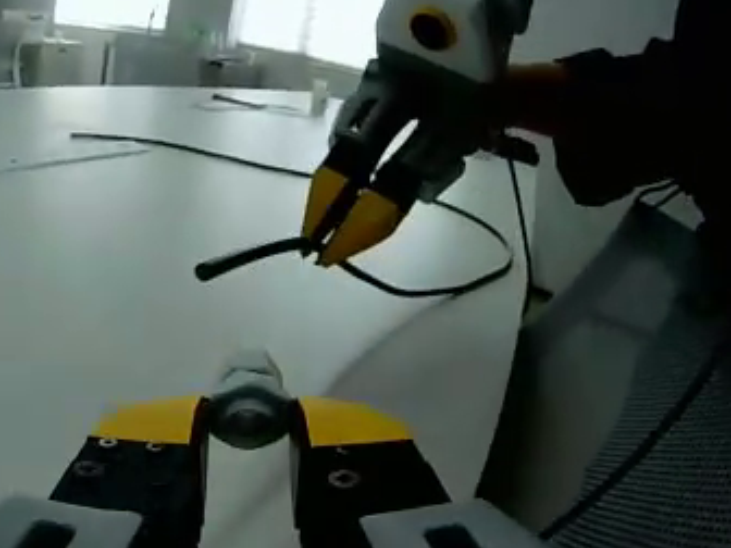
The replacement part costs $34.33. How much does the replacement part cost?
$34.33
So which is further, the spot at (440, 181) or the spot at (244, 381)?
The spot at (440, 181).
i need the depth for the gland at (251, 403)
11.6 cm.
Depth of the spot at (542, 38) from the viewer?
205.2 cm.
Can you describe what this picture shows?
A gripper with yellow-tipped jaws pinches a black cable above a white table, while another similar gripper in the foreground holds a small rounded metallic-looking part.
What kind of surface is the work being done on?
A smooth white tabletop
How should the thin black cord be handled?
Gently, without kinking it
